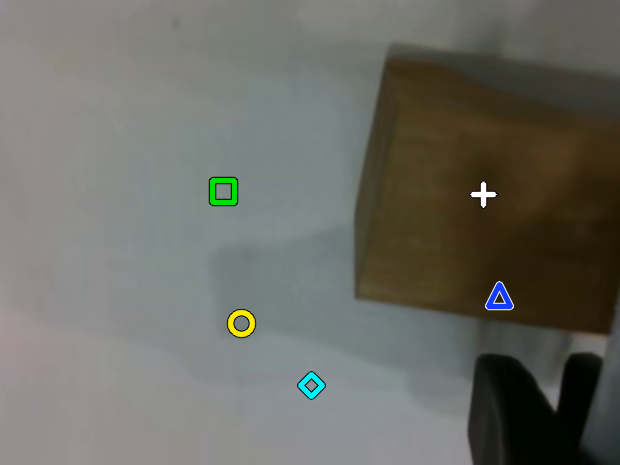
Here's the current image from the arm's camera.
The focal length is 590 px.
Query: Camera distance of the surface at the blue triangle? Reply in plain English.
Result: That's 0.107 m.
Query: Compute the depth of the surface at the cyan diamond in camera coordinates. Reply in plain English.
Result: Looks like 0.166 m.
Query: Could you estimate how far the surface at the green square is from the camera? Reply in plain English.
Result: I'd estimate 0.138 m.
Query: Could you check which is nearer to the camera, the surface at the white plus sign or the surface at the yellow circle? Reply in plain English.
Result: That would be the surface at the white plus sign.
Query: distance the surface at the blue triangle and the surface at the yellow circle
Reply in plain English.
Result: That's roughly 0.073 m.
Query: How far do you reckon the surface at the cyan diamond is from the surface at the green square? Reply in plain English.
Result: Around 0.063 m, point to point.
